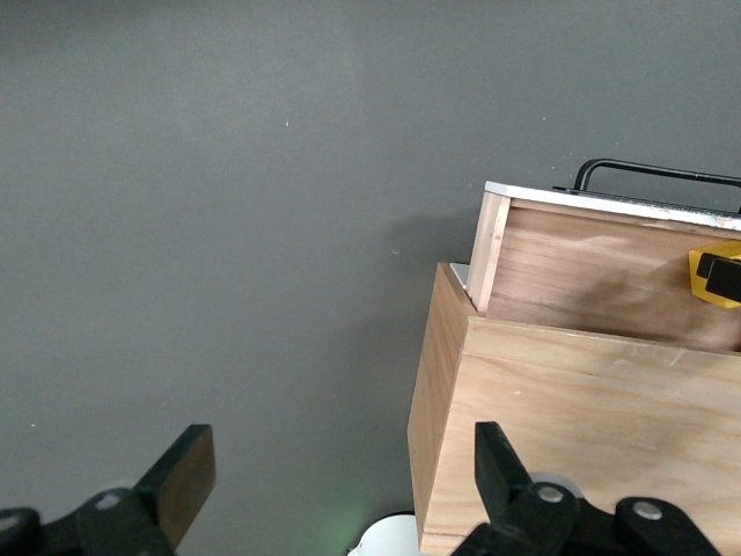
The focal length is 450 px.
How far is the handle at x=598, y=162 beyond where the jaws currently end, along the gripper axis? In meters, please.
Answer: 0.25 m
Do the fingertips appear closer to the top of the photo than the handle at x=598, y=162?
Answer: no
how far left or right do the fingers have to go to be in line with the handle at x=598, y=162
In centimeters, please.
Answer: 21 cm right
